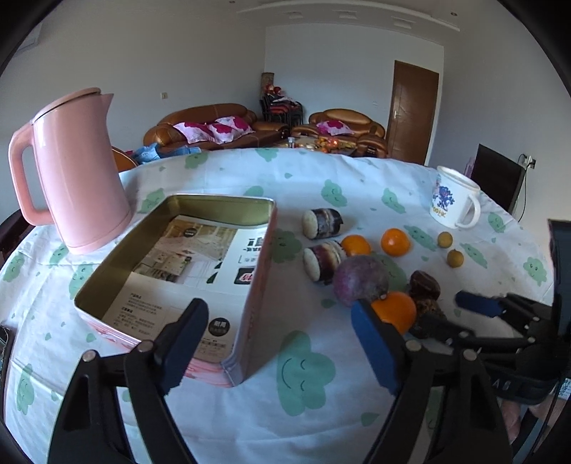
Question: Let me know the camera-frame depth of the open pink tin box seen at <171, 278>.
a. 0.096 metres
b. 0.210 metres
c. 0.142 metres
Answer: b. 0.210 metres

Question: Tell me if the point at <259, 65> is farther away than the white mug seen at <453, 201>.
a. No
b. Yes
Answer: b. Yes

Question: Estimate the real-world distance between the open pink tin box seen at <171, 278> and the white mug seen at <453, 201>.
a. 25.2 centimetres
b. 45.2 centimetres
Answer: b. 45.2 centimetres

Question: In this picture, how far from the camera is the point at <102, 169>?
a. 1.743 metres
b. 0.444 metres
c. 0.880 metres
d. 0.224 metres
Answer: d. 0.224 metres

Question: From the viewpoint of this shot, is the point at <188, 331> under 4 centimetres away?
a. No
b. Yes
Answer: a. No

